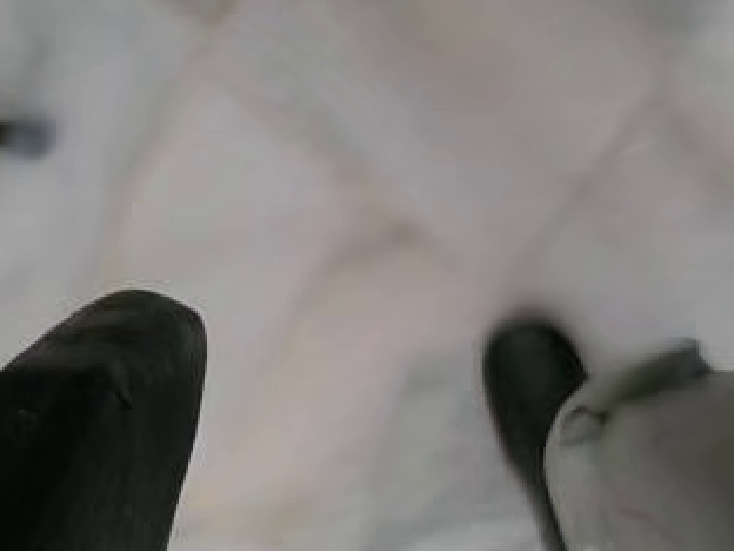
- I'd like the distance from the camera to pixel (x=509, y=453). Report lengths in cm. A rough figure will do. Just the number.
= 61
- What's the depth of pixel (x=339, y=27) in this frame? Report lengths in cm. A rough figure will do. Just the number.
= 64
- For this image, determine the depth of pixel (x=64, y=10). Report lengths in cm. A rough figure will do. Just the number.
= 67
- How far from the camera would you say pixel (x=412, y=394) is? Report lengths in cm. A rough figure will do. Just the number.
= 64
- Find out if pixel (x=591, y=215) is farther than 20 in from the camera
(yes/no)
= Yes.
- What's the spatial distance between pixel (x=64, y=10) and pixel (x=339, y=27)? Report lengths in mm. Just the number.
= 196
